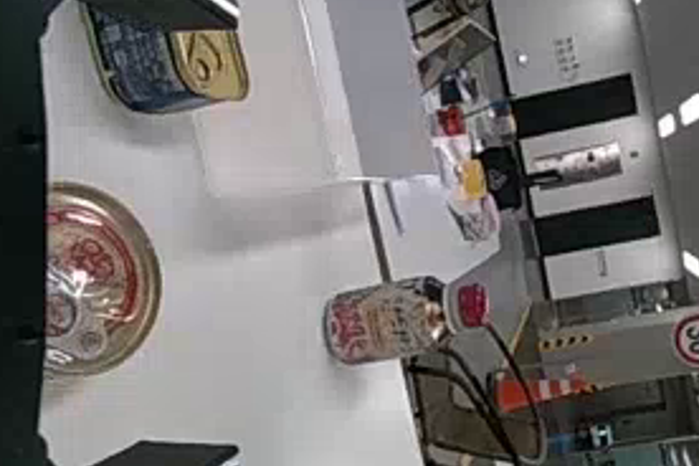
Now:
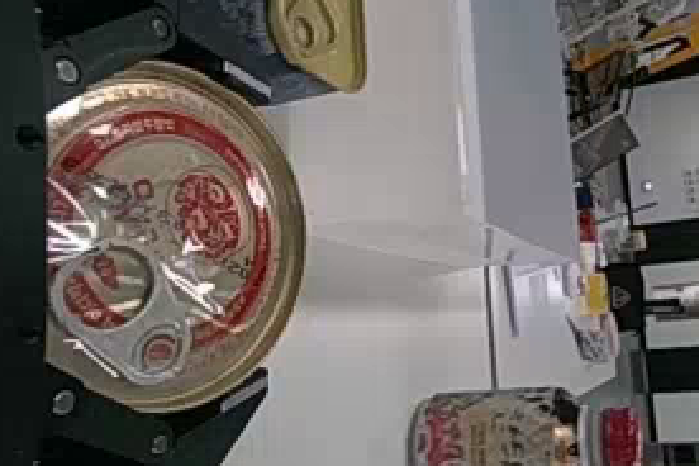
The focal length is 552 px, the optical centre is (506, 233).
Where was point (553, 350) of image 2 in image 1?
[436, 239]
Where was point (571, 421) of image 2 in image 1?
[436, 298]
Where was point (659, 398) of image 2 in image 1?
[550, 261]
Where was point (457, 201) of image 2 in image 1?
[331, 169]
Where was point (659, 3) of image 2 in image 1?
out of view
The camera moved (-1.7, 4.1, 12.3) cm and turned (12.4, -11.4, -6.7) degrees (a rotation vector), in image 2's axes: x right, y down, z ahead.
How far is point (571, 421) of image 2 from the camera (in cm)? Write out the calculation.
In image 1: (436, 298)
Lens distortion: small
Without the rotation = (436, 298) rotated by (-12.4, 11.4, 6.7) degrees = (531, 421)
Disparity in x = 531 - 571 = -40 px
Pixels from centre = 531 - 506 = 25 px
Depth = (focal length × move right - pixels from centre × move ahead) / disparity = (552 × (-1.7) - 25 × 12.3) / (-40) = (-938.4 - 307.5) / (-40) = -1245.9 / (-40) = 31.1 cm
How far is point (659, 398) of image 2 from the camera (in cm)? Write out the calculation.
In image 1: (550, 261)
Lens distortion: small
Without the rotation = (550, 261) rotated by (-12.4, 11.4, 6.7) degrees = (657, 400)
Disparity in x = 657 - 659 = -2 px, too small to triangulate
Depth ≈ 777.7 cm
